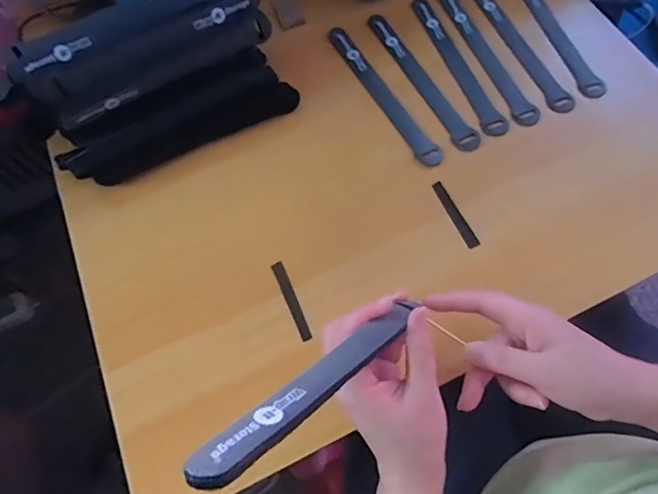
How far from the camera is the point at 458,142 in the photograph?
467 mm

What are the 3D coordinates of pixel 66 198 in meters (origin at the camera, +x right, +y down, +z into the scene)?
(-0.248, -0.048, 0.487)

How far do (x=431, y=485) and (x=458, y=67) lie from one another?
40.0 cm

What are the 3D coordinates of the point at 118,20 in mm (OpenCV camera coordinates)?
(-200, -217, 475)

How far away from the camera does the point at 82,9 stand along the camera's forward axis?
61.4cm

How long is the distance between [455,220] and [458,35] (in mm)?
233

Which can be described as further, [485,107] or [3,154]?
[3,154]

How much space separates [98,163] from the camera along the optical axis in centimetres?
47.1

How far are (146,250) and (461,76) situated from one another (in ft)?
1.175

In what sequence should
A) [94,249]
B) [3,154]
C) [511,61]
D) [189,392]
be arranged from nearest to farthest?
[189,392]
[94,249]
[511,61]
[3,154]

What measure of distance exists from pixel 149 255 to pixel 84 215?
0.076 m

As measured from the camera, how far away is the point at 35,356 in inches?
39.78

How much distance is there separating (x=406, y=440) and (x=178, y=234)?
0.278 metres

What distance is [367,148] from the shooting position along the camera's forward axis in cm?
46.9

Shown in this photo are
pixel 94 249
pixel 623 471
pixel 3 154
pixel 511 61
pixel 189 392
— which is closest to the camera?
pixel 623 471

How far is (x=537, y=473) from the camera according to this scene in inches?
14.49

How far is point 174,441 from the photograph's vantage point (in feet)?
1.276

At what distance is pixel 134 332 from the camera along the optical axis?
0.428m

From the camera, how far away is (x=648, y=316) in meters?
0.975

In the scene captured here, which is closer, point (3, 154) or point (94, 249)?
point (94, 249)

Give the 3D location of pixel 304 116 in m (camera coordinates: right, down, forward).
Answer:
(-0.024, -0.133, 0.493)

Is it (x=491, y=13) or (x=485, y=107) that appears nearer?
(x=485, y=107)

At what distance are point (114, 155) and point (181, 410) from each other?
0.243 m
